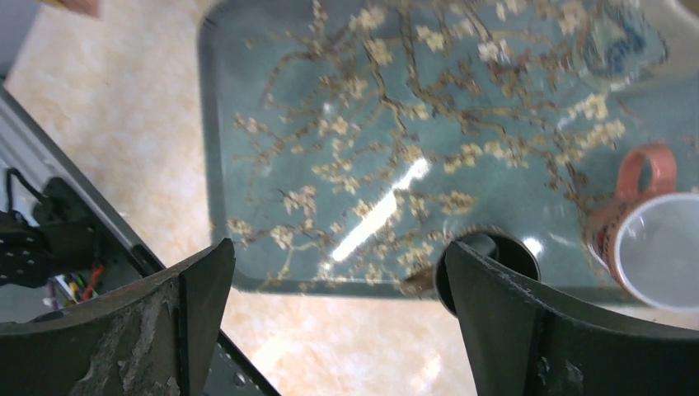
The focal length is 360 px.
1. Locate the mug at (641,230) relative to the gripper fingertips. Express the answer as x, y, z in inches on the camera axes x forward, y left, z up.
(5.0, -9.2, -0.1)
